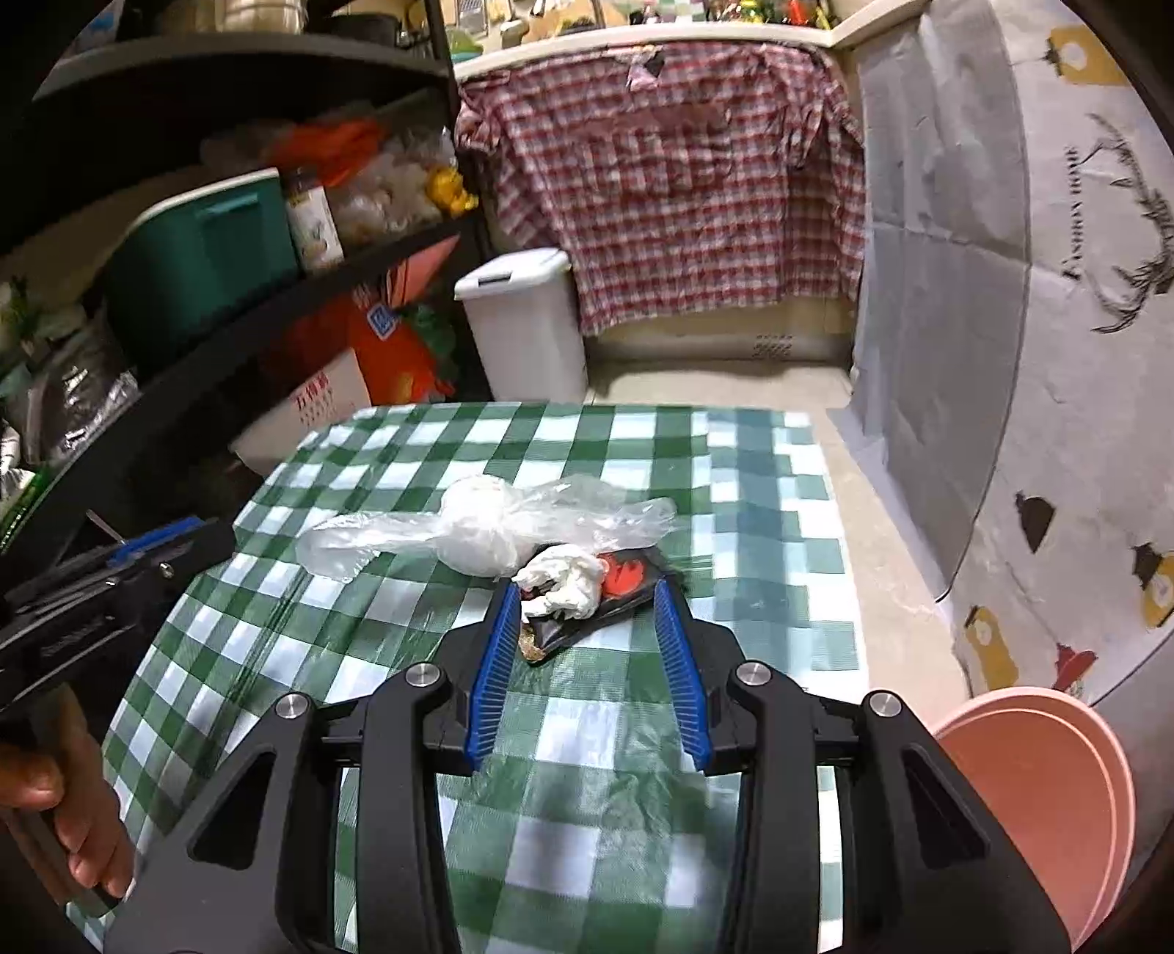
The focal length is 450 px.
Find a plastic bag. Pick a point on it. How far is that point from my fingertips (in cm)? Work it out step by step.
Where the fingertips would meet: at (590, 605), depth ≈ 12.9 cm
Plastic bag: at (491, 525), depth ≈ 21.2 cm
Forward = object depth - fingertip depth = 21.2 - 12.9 = 8.3 cm
Right of the fingertips ≈ -4.7 cm
Down from the fingertips ≈ -1.6 cm
Distance = √(forward² + right² + down²) = √(8.3² + (-4.7)² + (-1.6)²) = 9.7 cm
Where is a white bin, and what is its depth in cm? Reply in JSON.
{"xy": [519, 299], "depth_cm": 75.6}
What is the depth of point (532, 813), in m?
0.14
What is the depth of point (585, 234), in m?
0.85
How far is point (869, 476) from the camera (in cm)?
69.1
